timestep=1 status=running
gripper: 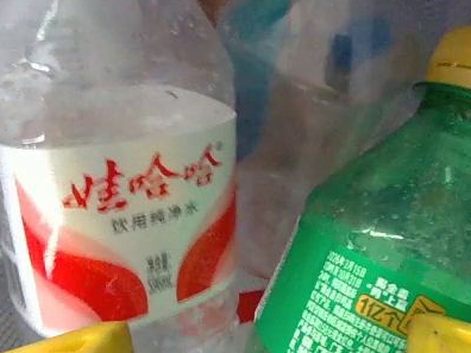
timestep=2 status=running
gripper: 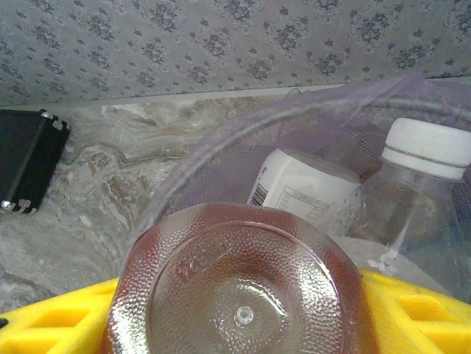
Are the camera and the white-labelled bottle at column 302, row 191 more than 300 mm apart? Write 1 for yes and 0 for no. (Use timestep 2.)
0
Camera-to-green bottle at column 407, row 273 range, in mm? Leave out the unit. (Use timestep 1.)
96
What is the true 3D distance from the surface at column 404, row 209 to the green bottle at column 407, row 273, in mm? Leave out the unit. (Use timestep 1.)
15
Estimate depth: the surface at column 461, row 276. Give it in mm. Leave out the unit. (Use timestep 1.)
96
